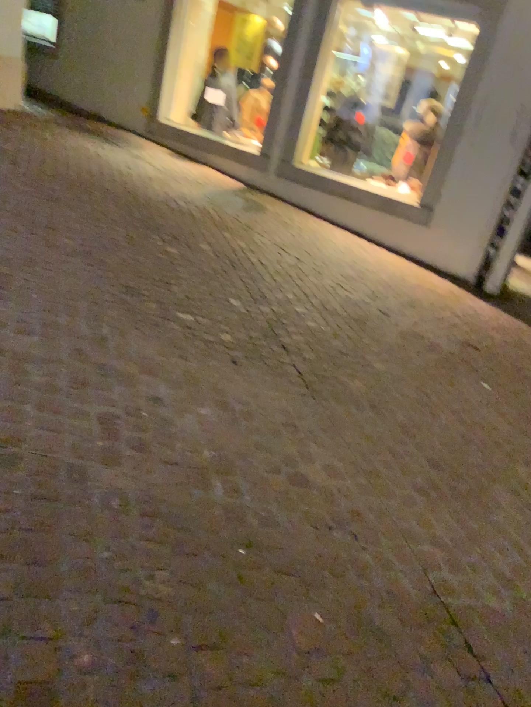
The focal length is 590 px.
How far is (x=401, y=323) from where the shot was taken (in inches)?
187

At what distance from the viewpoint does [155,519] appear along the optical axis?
1.83m

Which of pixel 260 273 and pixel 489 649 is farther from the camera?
pixel 260 273

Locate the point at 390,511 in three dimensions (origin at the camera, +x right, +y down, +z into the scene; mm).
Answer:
(504, 664, 2354)

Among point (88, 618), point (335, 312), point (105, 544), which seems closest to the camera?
point (88, 618)

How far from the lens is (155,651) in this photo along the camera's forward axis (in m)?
1.43

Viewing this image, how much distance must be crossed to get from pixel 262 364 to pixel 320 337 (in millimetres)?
809

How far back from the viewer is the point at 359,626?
174 centimetres

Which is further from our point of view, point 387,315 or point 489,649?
point 387,315

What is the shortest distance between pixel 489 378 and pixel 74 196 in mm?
3477

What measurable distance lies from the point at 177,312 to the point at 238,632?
209cm

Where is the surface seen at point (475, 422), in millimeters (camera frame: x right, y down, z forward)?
(1260, 459, 3496)

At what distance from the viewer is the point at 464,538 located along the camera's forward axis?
2.36 metres

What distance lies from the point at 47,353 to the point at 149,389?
1.49 ft

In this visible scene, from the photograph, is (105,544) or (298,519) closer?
(105,544)

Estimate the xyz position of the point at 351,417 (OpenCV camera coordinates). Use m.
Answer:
(0.44, 0.36, 2.98)

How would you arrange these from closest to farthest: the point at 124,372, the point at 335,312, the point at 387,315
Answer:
the point at 124,372 → the point at 335,312 → the point at 387,315

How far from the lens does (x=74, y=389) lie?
230 centimetres

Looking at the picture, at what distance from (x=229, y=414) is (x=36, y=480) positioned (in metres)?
0.94

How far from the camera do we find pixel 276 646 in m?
1.58

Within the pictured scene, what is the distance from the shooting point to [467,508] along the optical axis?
2.59m

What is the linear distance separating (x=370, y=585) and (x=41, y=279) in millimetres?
2242

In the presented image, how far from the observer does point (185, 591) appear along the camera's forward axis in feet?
5.32
